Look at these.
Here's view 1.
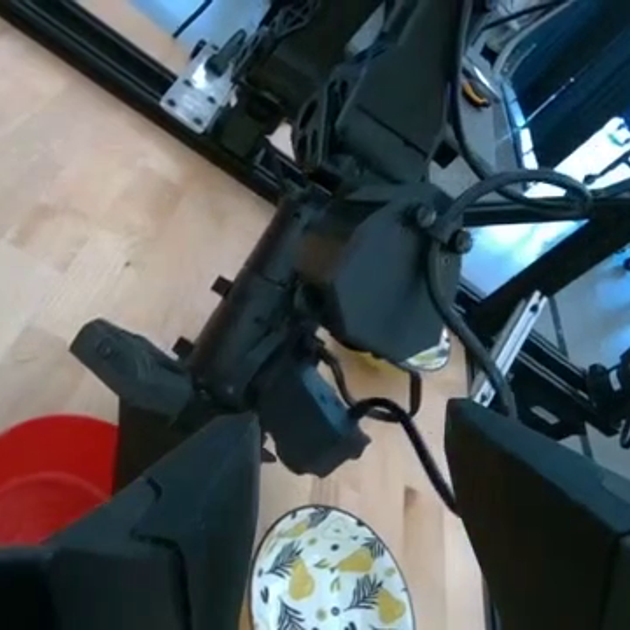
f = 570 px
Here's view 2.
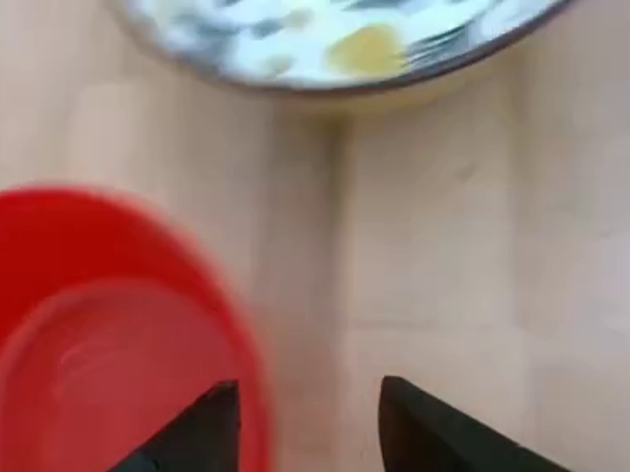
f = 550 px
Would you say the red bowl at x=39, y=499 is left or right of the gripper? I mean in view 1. Left.
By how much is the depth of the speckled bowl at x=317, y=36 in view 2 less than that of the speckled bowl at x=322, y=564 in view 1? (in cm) 22.3 cm.
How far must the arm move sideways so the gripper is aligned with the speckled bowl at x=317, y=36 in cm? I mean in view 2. Right 0.8 cm.
